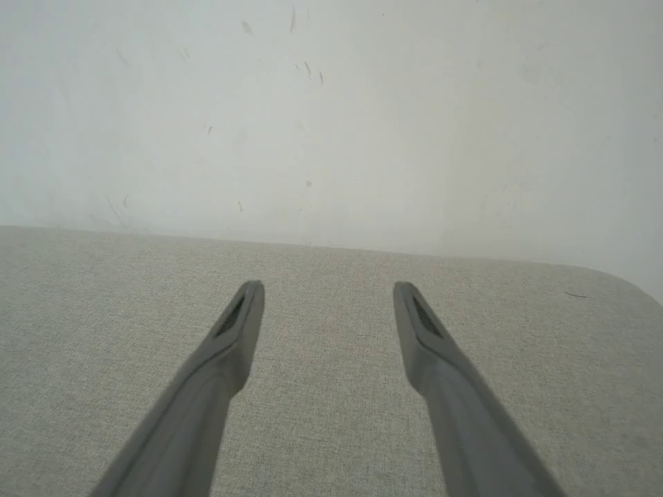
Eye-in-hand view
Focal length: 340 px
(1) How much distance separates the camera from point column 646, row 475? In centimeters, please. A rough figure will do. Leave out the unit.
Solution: 20
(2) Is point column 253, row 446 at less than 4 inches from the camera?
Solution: No.
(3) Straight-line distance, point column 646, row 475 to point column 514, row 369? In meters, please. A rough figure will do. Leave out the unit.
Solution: 0.10
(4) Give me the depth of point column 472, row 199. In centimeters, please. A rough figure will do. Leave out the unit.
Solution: 48
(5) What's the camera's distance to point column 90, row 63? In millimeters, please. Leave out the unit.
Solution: 474
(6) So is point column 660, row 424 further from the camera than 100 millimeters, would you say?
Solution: Yes.
